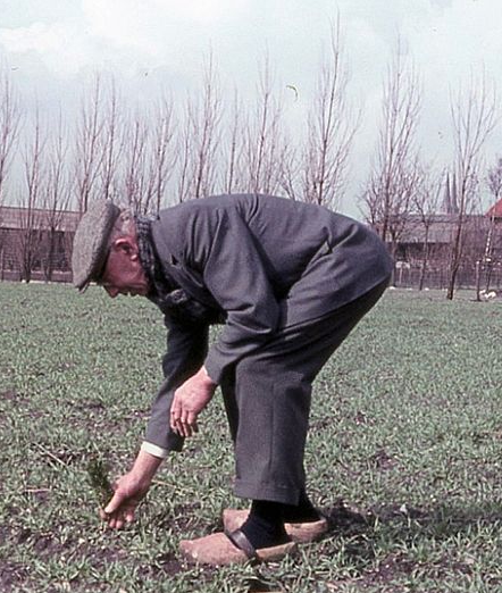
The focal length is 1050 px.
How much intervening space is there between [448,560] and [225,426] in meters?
2.98

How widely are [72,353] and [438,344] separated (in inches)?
208

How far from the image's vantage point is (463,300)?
33.4 meters

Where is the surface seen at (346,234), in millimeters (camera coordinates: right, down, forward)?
(324, -209, 3567)

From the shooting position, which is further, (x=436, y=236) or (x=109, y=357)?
(x=436, y=236)

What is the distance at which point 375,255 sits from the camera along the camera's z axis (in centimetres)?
359

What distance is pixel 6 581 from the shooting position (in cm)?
343

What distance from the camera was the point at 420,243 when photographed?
2121 inches

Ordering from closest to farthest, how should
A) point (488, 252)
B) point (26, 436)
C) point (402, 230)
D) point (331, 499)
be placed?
point (331, 499), point (26, 436), point (402, 230), point (488, 252)

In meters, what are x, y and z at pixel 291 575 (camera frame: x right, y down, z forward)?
(0.14, 0.93, 3.50)

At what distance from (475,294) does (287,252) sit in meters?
40.1

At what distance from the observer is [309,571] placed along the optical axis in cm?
354

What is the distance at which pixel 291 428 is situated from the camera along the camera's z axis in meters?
3.45

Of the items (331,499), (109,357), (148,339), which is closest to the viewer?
(331,499)

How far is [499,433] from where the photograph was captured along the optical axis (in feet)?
22.1

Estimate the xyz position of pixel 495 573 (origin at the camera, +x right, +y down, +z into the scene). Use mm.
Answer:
(833, 943, 3596)

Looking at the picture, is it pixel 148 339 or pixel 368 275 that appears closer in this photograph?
pixel 368 275

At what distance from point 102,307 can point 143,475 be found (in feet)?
54.0

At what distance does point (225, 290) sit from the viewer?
133 inches

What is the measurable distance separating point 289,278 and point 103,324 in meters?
11.9

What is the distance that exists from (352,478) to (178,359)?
1.53 meters

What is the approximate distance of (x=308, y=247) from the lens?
351 cm

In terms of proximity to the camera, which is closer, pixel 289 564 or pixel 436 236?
pixel 289 564
